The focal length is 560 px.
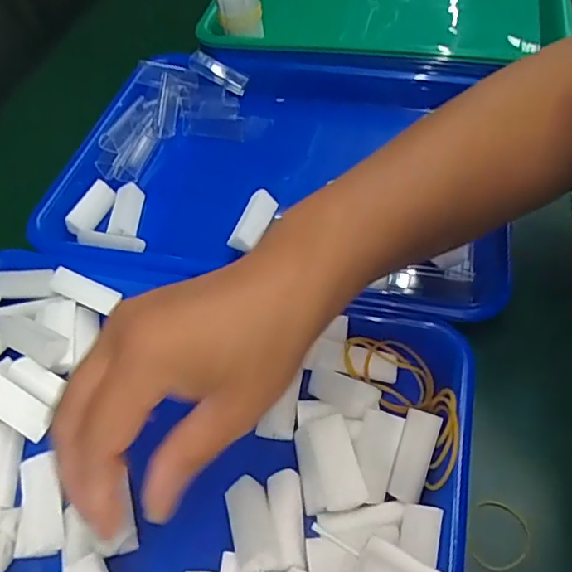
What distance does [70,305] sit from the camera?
0.356 metres

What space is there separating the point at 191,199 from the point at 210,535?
0.263 m

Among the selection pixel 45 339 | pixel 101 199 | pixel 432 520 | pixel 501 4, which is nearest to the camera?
pixel 432 520

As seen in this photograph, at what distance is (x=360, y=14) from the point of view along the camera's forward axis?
0.678 m

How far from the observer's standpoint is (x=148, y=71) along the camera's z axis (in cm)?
49.9

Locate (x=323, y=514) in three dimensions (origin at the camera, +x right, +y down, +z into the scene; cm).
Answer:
(1.9, 11.4, 27.9)

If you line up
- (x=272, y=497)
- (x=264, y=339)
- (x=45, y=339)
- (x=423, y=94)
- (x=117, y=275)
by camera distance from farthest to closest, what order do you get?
1. (x=423, y=94)
2. (x=117, y=275)
3. (x=45, y=339)
4. (x=272, y=497)
5. (x=264, y=339)

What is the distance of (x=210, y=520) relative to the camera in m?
0.284

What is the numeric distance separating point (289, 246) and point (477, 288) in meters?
0.175

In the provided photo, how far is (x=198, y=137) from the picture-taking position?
485 millimetres

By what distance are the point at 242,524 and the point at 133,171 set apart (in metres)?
0.296

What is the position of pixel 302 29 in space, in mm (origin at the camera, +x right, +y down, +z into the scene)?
(22, -336, 729)

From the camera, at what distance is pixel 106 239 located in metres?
0.396

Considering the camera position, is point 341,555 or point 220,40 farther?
point 220,40

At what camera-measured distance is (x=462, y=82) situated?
0.472 meters

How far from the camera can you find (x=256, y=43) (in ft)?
1.666

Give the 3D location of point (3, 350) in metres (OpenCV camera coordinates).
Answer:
(-0.173, 0.039, 0.341)

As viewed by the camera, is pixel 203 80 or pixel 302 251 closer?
pixel 302 251

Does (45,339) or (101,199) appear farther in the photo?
(101,199)

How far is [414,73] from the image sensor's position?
0.477m

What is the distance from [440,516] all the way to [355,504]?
4.2cm

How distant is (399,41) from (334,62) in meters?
0.255

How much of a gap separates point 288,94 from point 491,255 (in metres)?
0.250
